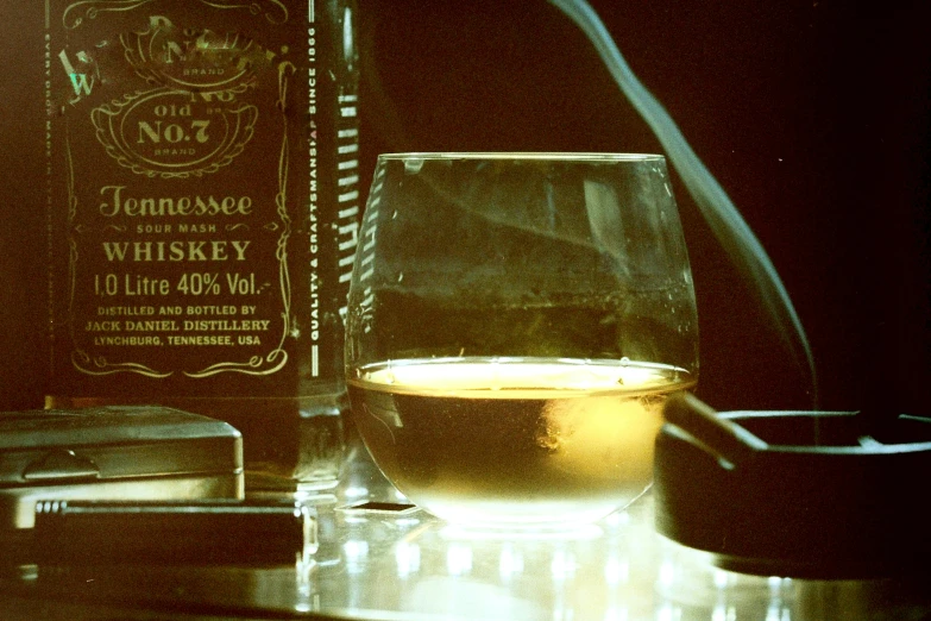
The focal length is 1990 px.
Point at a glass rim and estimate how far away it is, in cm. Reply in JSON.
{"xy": [523, 156], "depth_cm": 50.5}
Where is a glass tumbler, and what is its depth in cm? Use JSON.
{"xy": [520, 332], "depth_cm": 53.2}
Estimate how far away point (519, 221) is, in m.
0.511
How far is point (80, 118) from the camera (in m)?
0.587
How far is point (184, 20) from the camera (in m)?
0.578
